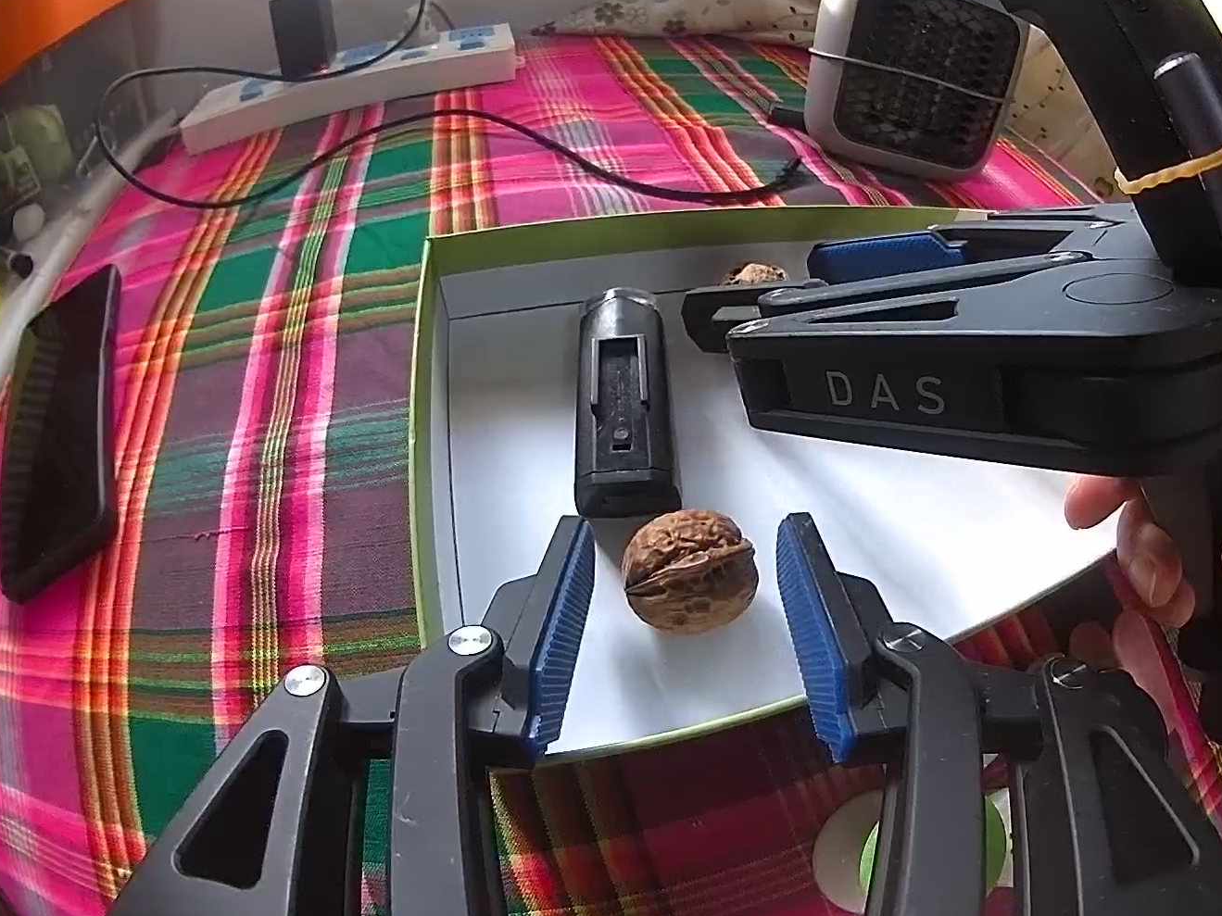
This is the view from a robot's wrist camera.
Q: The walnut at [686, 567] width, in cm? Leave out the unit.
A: 2.8
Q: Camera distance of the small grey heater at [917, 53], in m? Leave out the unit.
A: 0.242
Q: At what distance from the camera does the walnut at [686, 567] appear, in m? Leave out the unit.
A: 0.115
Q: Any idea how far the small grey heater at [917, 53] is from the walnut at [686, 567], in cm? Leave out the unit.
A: 27.4
